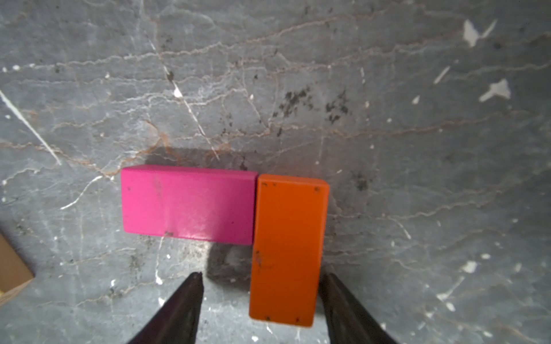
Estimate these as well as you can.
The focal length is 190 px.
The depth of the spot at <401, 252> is 9.1 cm.
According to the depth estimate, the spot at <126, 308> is 11.1 cm from the camera.
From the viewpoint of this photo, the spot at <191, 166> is 9.7 cm away.
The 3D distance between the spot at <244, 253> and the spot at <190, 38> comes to 10.0 cm.
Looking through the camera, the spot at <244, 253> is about 9.9 cm away.
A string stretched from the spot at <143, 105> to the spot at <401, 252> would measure 14.1 cm.
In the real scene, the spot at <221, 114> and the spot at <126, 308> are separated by 11.7 cm, point to point.
